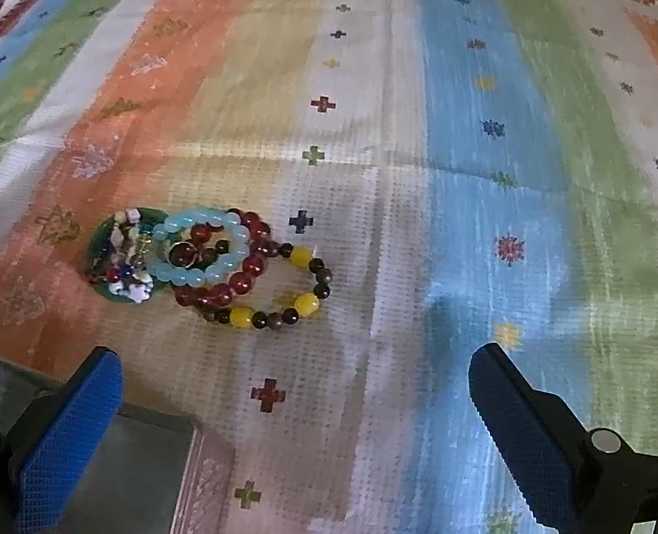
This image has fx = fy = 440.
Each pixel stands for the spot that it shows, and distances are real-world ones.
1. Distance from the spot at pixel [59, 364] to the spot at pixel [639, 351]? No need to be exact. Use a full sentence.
The distance of the spot at pixel [639, 351] from the spot at pixel [59, 364] is about 388 mm.
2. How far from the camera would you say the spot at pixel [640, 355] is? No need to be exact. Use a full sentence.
The picture puts the spot at pixel [640, 355] at a depth of 237 mm.
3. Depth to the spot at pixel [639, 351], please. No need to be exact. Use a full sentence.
The spot at pixel [639, 351] appears at a camera distance of 238 mm.
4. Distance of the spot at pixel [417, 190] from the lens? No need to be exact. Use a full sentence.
The camera depth at the spot at pixel [417, 190] is 296 mm.
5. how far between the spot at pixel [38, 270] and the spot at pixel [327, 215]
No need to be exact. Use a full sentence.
Taking depth into account, the spot at pixel [38, 270] and the spot at pixel [327, 215] are 217 mm apart.
